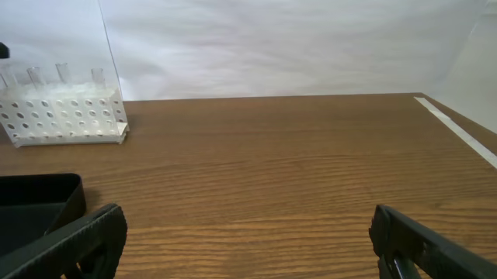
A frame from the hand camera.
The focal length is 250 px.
Looking at the black tray near (42, 198), you'd find the gripper off to the right in this shot.
Sliding the white perforated rack near (63, 112) over to the black tray near (42, 198) would move it in the image in this vertical direction: down.
The correct sideways move for the gripper to avoid the white perforated rack near (63, 112) is to the right.
